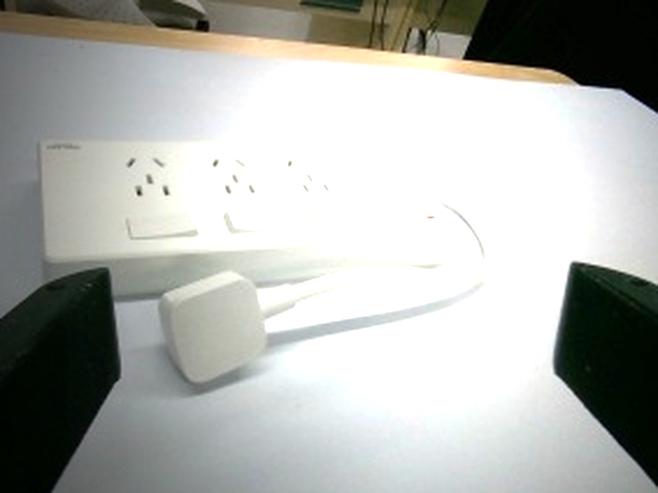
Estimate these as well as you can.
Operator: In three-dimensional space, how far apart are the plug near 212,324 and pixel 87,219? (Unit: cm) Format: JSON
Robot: {"value_cm": 7.7}
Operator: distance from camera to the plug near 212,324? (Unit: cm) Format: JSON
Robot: {"value_cm": 18.6}
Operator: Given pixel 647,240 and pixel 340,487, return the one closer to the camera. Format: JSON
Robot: {"value": "pixel 340,487"}
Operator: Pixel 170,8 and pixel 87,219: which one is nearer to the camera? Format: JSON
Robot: {"value": "pixel 87,219"}
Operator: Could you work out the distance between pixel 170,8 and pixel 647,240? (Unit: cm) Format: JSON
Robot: {"value_cm": 210.4}
